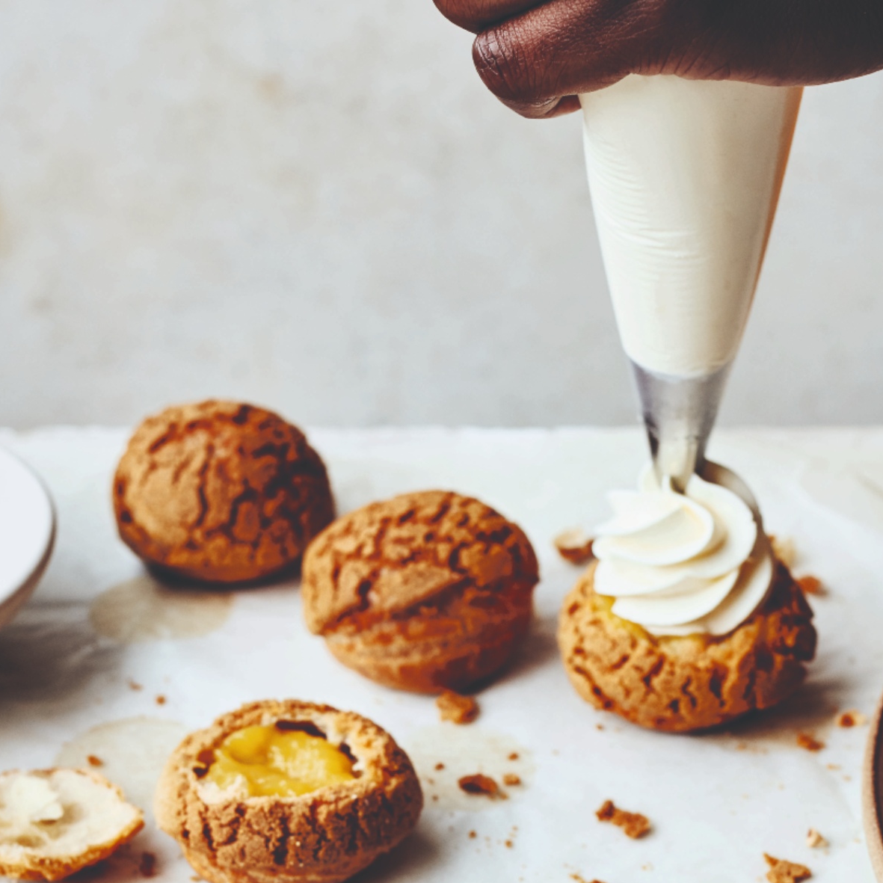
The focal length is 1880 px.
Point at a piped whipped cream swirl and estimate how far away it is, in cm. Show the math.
Pixel: (682, 558)
Opposite edges: (595, 538), (771, 579)
Size in pixels = √((771 - 595)² + (579 - 538)²) = 181 px
Physical size ≈ 5.0 cm
Distance = focal length × physical size / size in pixels = 1880 × 5.0 / 181 = 51.9 cm
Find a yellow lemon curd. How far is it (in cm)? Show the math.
Pixel: (278, 762)
Opposite edges: (211, 762), (354, 764)
Size in pixels = √((354 - 211)² + (764 - 762)²) = 143 px
Physical size ≈ 3.7 cm
Distance = focal length × physical size / size in pixels = 1880 × 3.7 / 143 = 48.6 cm
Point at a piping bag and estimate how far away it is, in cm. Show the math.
Pixel: (685, 238)
Opposite edges: (674, 488), (690, 84)
Size in pixels = √((690 - 674)² + (488 - 84)²) = 404 px
Physical size ≈ 9.8 cm
Distance = focal length × physical size / size in pixels = 1880 × 9.8 / 404 = 45.6 cm
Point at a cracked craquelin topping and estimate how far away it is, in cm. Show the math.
Pixel: (422, 588)
Opposite edges: (302, 591), (535, 583)
Size in pixels = √((535 - 302)² + (591 - 583)²) = 233 px
Physical size ≈ 6.7 cm
Distance = focal length × physical size / size in pixels = 1880 × 6.7 / 233 = 54.1 cm
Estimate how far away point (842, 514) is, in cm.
63.2
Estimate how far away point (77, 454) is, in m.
0.683
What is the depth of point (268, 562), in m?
0.586
